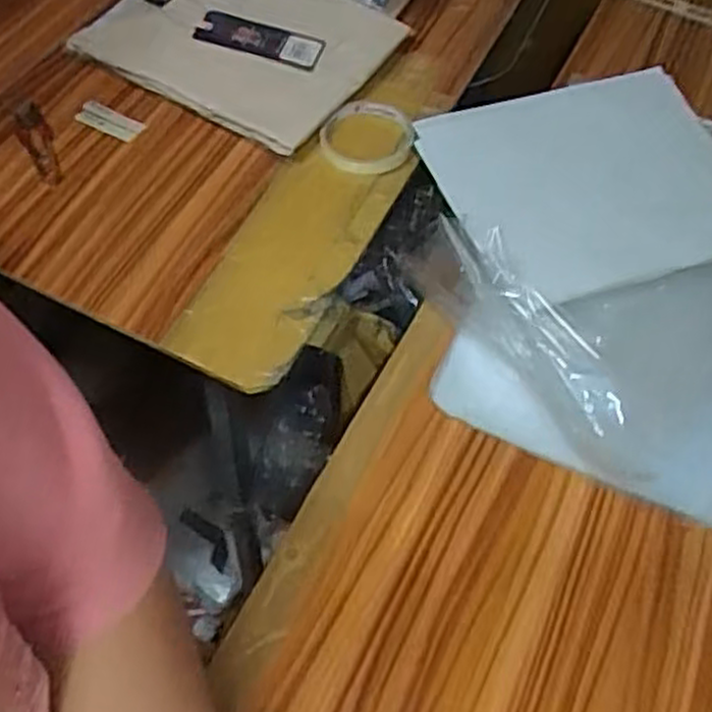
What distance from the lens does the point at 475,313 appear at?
1.933 feet

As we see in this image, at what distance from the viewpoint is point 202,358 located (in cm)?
57.6

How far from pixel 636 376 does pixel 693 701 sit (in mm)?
220

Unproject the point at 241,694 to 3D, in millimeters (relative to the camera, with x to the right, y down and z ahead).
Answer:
(-65, 191, 467)

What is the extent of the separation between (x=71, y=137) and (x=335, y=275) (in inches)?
11.06

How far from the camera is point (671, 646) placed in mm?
501

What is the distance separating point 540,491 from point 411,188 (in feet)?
1.09

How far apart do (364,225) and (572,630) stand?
0.34 metres

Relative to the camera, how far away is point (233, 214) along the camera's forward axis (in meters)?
0.66

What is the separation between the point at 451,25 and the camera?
2.726 ft

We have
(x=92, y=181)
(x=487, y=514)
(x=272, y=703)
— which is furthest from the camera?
(x=92, y=181)

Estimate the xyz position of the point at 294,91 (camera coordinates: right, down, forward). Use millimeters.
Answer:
(-56, -243, 718)

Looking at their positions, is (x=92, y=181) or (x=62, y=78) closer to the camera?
(x=92, y=181)

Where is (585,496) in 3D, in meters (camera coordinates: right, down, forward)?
(0.152, 0.092, 0.542)

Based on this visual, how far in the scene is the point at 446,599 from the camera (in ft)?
1.68

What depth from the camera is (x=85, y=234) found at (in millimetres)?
638

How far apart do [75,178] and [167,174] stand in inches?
3.04

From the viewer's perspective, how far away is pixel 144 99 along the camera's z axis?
0.72 metres

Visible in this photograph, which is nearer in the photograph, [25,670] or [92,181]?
[25,670]

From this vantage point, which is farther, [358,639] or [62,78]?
[62,78]

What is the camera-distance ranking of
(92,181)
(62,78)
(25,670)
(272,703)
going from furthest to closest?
(62,78) > (92,181) > (272,703) > (25,670)

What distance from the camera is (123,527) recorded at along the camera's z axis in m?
0.32

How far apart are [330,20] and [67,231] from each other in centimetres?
34.4
